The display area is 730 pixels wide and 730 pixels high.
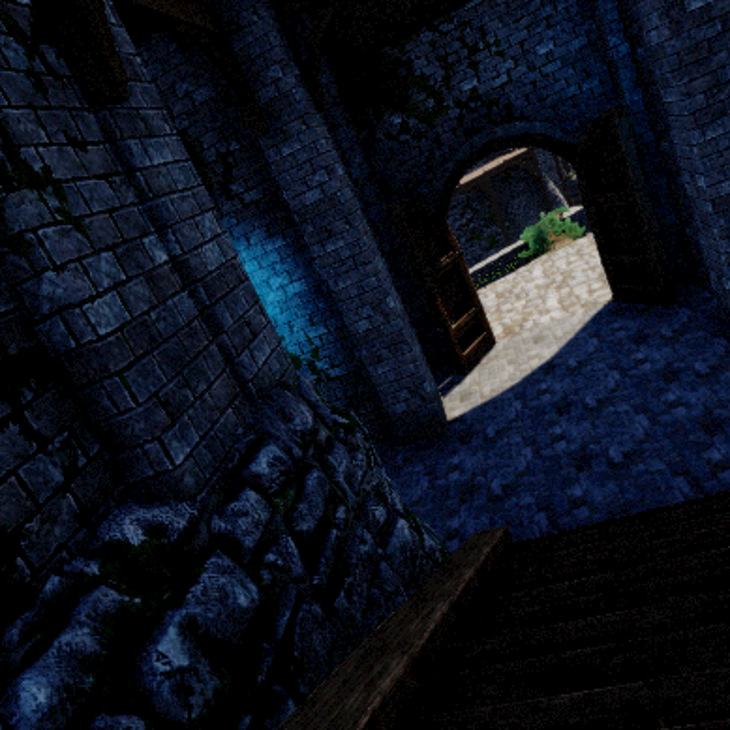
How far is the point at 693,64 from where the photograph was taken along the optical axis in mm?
7427

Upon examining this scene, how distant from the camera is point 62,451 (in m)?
2.71

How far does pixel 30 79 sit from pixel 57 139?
0.31 meters

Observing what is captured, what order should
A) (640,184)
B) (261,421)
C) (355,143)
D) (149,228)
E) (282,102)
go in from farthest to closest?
1. (355,143)
2. (640,184)
3. (282,102)
4. (261,421)
5. (149,228)

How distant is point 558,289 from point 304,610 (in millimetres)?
12205

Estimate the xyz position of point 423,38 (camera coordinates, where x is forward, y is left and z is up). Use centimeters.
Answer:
(1061, -102, 579)

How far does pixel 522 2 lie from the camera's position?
402 inches

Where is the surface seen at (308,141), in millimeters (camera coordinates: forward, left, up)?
(8377, 802, 3134)

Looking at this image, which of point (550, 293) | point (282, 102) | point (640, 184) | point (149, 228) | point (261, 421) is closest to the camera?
point (149, 228)

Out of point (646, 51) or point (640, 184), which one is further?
point (640, 184)

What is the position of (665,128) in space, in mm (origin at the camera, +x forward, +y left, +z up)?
(9573, -4723, 3732)

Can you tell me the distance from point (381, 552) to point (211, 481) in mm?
1588

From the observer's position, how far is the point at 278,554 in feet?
10.4

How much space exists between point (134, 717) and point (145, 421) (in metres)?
1.29

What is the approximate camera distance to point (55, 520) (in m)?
2.55

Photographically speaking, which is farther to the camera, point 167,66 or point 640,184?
point 640,184

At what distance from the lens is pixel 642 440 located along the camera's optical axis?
24.5 ft

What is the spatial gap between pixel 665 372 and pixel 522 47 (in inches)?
240

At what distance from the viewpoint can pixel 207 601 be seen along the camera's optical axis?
2.59 metres

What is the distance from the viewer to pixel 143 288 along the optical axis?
321cm

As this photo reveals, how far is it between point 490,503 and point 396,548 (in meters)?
3.44

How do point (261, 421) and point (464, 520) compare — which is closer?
point (261, 421)

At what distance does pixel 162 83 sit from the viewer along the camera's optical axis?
8626 mm
